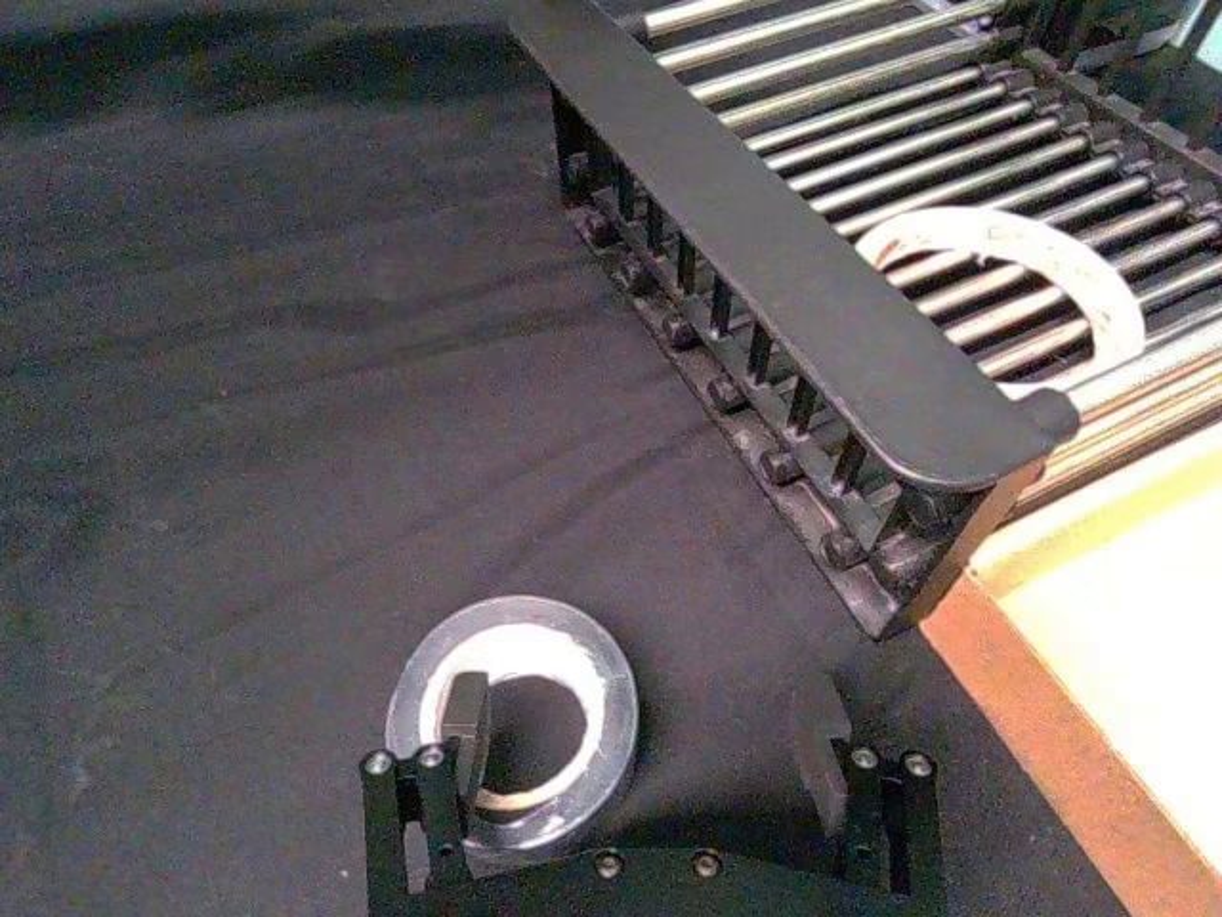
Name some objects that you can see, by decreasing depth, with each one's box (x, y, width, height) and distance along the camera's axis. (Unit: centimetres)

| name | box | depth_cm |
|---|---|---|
| white ring | [857, 206, 289, 193] | 24.9 |
| white ring | [386, 596, 252, 271] | 19.0 |
| black metal roller rack | [506, 0, 710, 638] | 13.8 |

